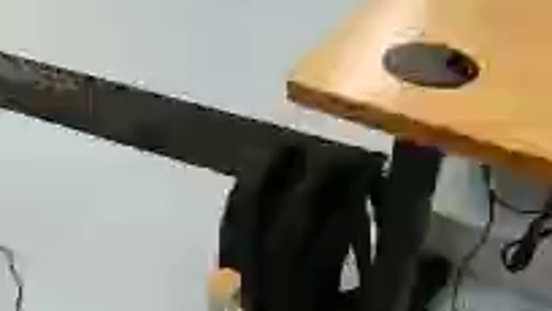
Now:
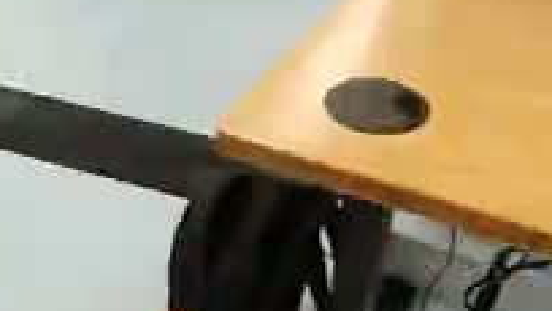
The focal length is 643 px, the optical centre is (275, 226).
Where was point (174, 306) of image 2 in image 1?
[224, 264]
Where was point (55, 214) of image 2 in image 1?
[109, 186]
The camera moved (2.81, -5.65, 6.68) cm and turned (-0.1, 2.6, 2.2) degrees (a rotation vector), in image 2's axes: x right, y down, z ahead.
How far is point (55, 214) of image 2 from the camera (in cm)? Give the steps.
In image 1: (109, 186)
Lens distortion: small
With the camera's turn undone = (109, 186) rotated by (0.1, -2.6, -2.2) degrees = (76, 191)
Disparity in y = 191 - 214 = -23 px
Pixels from centre = 191 - 226 = -35 px
Depth = (focal length * move down - pixels from centre * move ahead) / disparity = (643 * (-5.65) - (-35) * 6.68) / (-23) = (-3632.95 - (-233.8)) / (-23) = -3399.15 / (-23) = 147.8 cm
